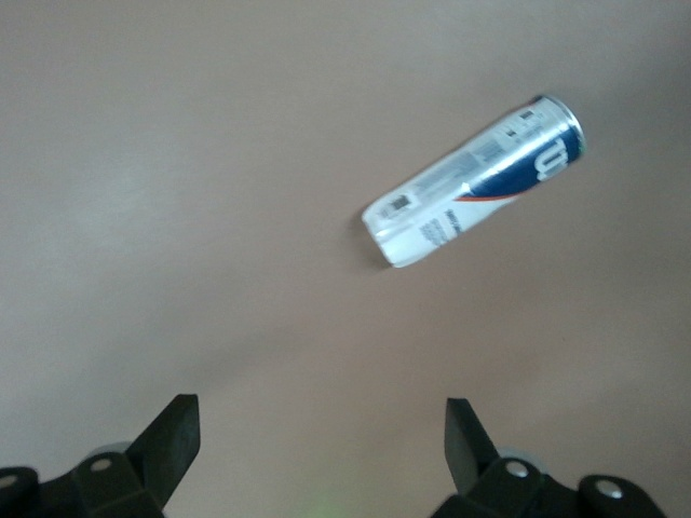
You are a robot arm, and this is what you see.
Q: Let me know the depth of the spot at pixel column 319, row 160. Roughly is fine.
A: 45 cm.
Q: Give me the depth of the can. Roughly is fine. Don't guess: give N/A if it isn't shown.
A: 39 cm.
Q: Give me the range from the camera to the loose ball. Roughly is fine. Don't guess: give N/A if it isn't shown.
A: N/A
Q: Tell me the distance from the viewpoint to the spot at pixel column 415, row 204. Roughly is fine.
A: 40 cm.
